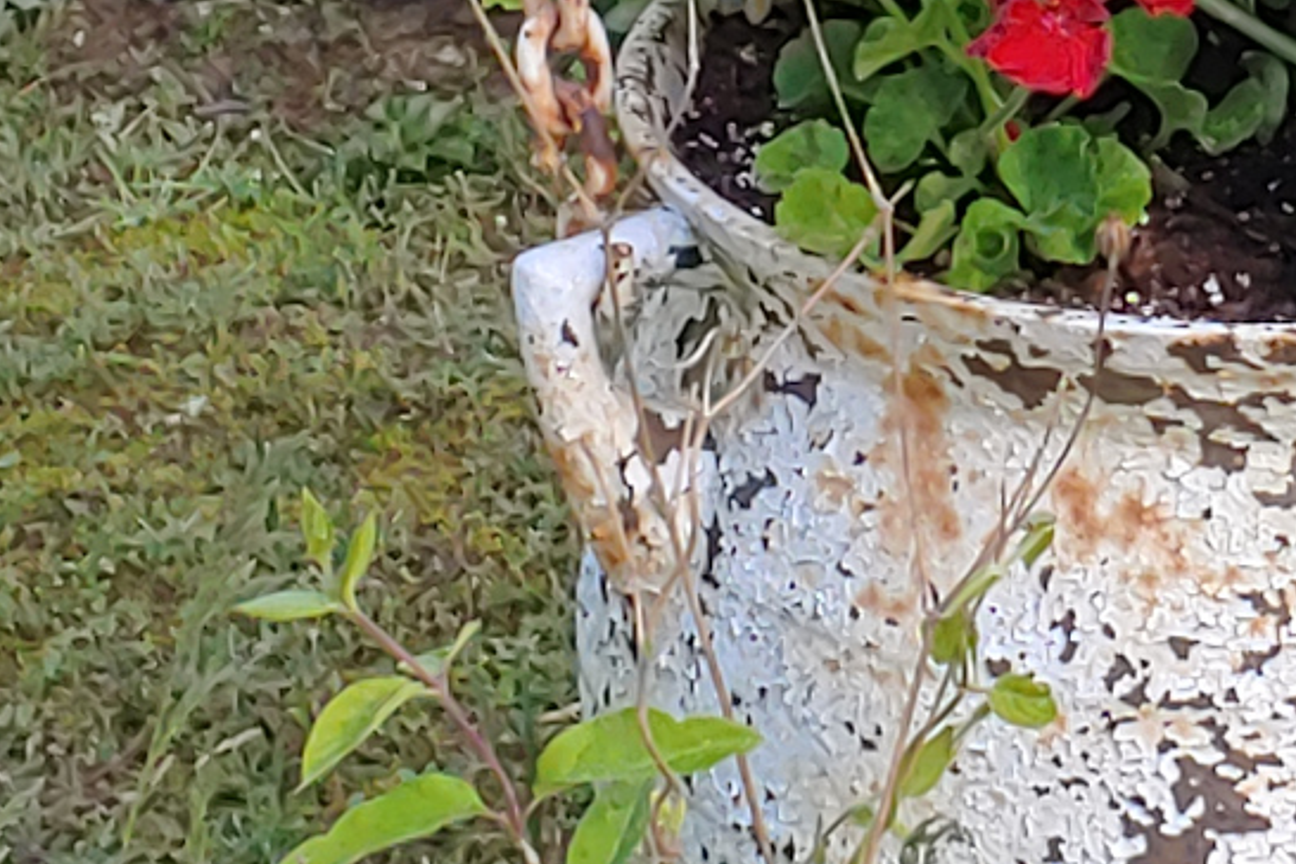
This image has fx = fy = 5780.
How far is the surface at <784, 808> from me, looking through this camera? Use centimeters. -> 147.8 cm
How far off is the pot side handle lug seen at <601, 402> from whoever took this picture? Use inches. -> 58.3 in
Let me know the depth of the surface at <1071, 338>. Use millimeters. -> 1398 mm
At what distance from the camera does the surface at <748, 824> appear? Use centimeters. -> 147.9 cm
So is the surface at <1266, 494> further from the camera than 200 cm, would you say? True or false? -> false
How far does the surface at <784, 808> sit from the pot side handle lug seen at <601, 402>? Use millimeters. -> 114 mm
